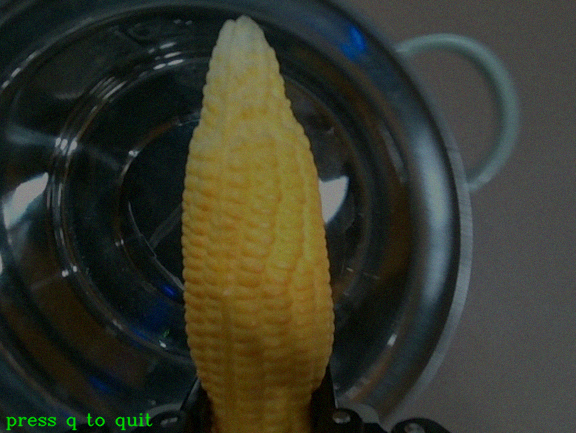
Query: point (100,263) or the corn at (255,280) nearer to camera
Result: corn at (255,280)
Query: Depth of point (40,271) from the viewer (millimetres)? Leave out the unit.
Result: 252
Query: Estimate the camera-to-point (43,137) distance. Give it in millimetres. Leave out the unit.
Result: 244
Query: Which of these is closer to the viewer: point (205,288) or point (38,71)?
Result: point (205,288)
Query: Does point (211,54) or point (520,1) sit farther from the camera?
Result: point (520,1)
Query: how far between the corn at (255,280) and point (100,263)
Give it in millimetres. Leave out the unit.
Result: 201
